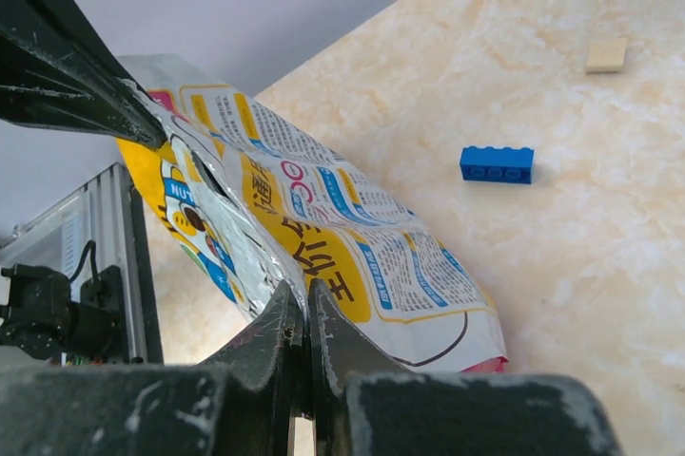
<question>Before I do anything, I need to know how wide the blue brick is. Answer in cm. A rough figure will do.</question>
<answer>3 centimetres</answer>
